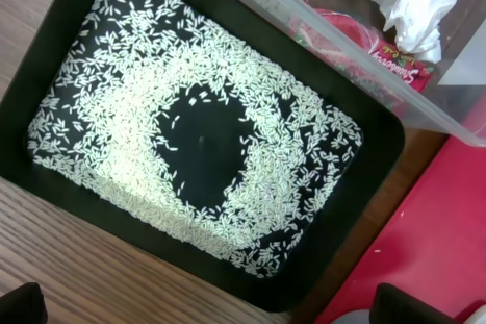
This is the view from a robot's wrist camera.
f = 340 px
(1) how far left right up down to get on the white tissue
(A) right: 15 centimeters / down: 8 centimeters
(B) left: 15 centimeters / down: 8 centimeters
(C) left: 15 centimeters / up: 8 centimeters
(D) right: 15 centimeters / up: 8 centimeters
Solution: D
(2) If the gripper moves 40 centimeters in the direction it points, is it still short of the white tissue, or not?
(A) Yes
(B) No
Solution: B
